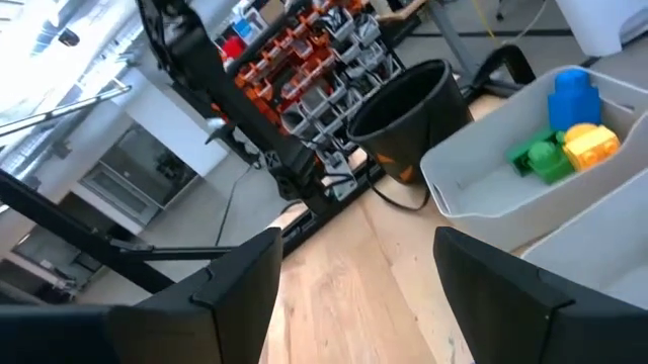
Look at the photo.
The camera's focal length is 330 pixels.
1. Once the photo is flipped top to bottom, which side of the frame holds the yellow plastic block at pixel (588, 148), right or left?
right
2. If a printed copy of the photo were rotated by 180 degrees twice, where would the blue block at pixel (574, 100) be, left or right?
right
